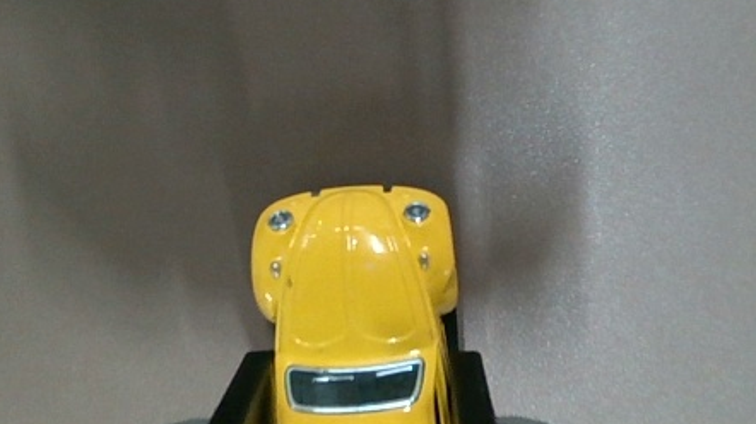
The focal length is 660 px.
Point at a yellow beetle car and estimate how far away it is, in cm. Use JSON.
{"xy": [353, 262], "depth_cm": 13.9}
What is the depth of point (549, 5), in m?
0.152
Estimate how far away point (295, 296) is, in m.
0.137
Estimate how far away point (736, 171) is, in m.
0.158
